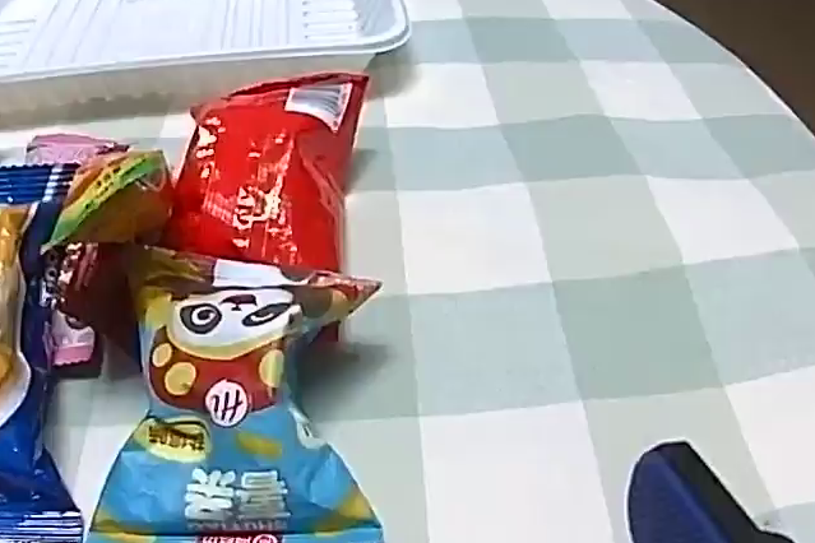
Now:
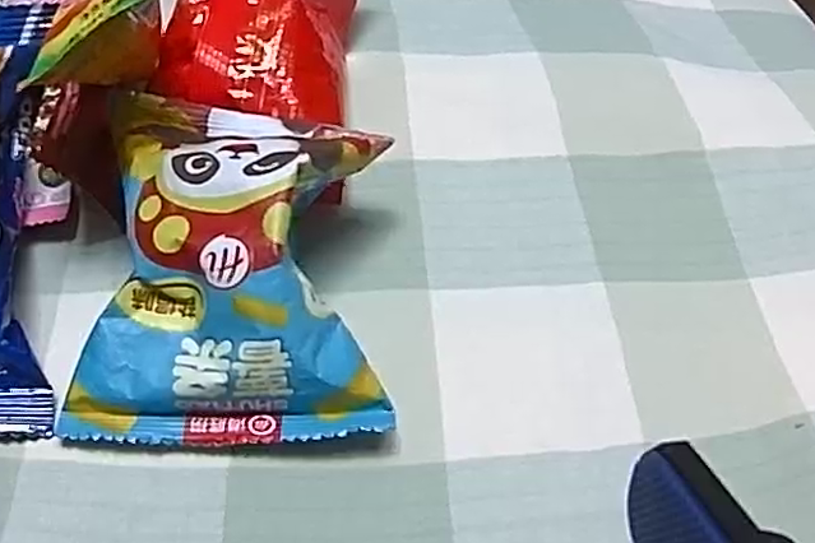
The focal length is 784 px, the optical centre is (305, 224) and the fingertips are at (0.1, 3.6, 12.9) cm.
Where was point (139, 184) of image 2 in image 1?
[152, 332]
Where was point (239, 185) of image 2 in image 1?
[238, 335]
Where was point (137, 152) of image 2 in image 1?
[150, 302]
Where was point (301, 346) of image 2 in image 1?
[296, 475]
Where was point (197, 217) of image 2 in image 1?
[202, 363]
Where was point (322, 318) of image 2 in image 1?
[315, 449]
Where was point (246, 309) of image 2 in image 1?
[247, 445]
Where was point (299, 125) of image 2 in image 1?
[296, 272]
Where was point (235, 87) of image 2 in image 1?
[239, 236]
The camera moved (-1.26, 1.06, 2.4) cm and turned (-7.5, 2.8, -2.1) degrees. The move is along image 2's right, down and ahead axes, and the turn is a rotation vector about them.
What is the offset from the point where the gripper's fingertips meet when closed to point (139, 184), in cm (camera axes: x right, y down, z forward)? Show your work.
In image 1: (152, 332)
Lens distortion: too large to triangulate
Depth ≈ 19.4 cm
Right of the camera = (x − centre x) × depth ÷ focal length = (139 − 305) × 19.4 ÷ 784 = -4.1 cm
Down from the camera = (y − centre y) × depth ÷ focal length = (184 − 224) × 19.4 ÷ 784 = -1.0 cm
From the fingertips = (right, down, depth) − fingertips = (-4.1, -1.0, 19.4) − (0.1, 3.6, 12.9) = (-4.2, -4.6, 6.5) cm
If I closed now, would that point be between the fingertips? no
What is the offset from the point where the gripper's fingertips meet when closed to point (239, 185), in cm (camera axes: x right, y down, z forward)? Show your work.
In image 1: (238, 335)
Lens distortion: small
Without the rotation = (238, 335) rotated by (7.5, -2.8, 2.1) degrees = (198, 229)
Disparity in y = 229 − 185 = 44 px
Pixels from centre = 229 − 224 = 5 px
Depth = (focal length × move down − pixels from centre × move ahead) ÷ disparity = (784 × 1.06 − 5 × 2.4) ÷ 44 = (831.04 − 12) ÷ 44 = 819.04 ÷ 44 = 18.6 cm
Right of the camera = (x − centre x) × depth ÷ focal length = (239 − 305) × 18.6 ÷ 784 = -1.6 cm
Down from the camera = (y − centre y) × depth ÷ focal length = (185 − 224) × 18.6 ÷ 784 = -0.9 cm
From the fingertips = (right, down, depth) − fingertips = (-1.6, -0.9, 18.6) − (0.1, 3.6, 12.9) = (-1.7, -4.5, 5.7) cm
If I closed now, would that point be between the fingertips? no
